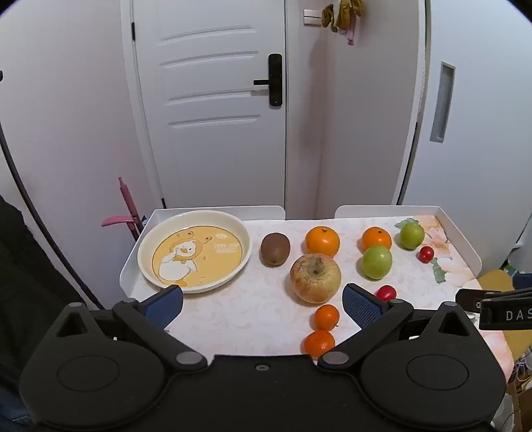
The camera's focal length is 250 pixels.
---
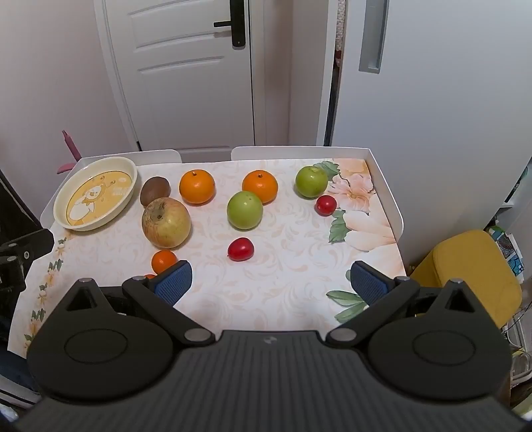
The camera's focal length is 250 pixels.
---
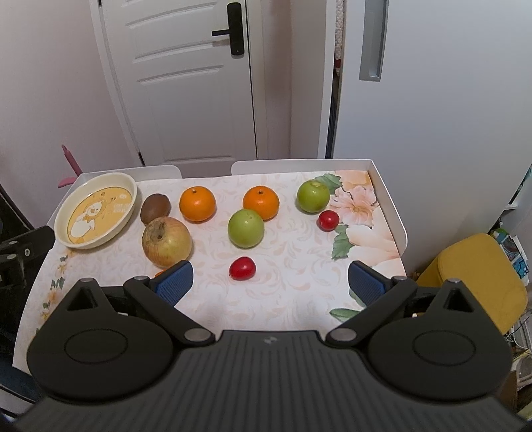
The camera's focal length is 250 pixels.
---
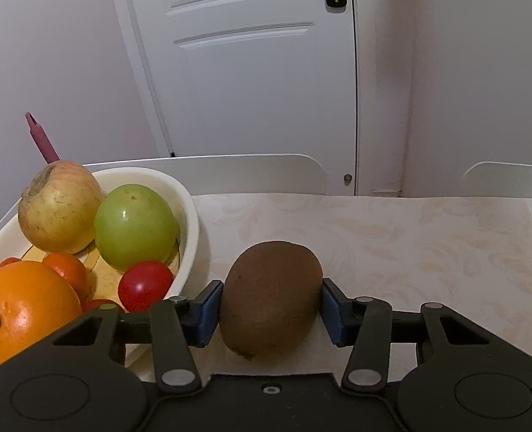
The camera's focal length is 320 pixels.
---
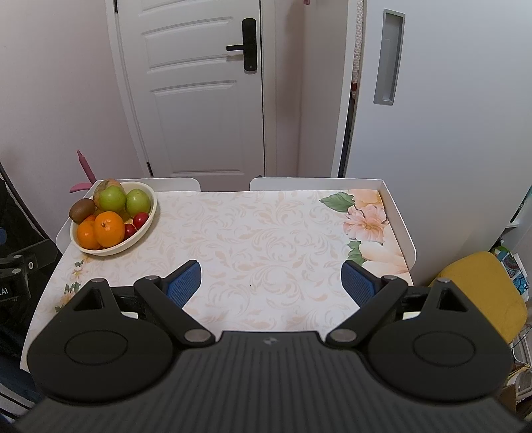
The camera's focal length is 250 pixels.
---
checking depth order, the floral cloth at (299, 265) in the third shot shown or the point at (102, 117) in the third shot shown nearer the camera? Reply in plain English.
Pretty sure it's the floral cloth at (299, 265) in the third shot shown.
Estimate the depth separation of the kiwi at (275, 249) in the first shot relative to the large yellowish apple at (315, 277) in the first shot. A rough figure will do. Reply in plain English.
82 millimeters.
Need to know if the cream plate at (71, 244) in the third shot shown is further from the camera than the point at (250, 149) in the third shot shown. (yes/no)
no
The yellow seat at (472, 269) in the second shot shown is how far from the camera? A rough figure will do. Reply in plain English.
It's roughly 638 millimeters from the lens.
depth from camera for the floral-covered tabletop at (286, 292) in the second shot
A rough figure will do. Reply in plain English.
Estimated at 306 millimeters.
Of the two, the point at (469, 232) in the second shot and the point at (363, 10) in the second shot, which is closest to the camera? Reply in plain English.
The closer one is the point at (363, 10) in the second shot.
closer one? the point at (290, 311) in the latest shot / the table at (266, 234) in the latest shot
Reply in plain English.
The point at (290, 311) in the latest shot, I think.
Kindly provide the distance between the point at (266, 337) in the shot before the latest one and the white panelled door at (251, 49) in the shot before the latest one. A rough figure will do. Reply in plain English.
Just about 1053 millimeters.
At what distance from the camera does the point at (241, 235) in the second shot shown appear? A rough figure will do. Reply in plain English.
It's 370 millimeters away.
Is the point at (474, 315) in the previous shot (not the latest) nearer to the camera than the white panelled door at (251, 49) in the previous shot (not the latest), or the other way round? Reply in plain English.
Closer: the point at (474, 315) in the previous shot (not the latest)
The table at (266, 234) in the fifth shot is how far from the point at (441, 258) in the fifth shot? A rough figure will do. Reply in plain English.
I'd say 837 millimeters.
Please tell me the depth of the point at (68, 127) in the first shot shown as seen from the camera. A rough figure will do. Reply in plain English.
I'd say 646 millimeters.
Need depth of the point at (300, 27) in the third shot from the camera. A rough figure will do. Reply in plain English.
It's 595 millimeters away.
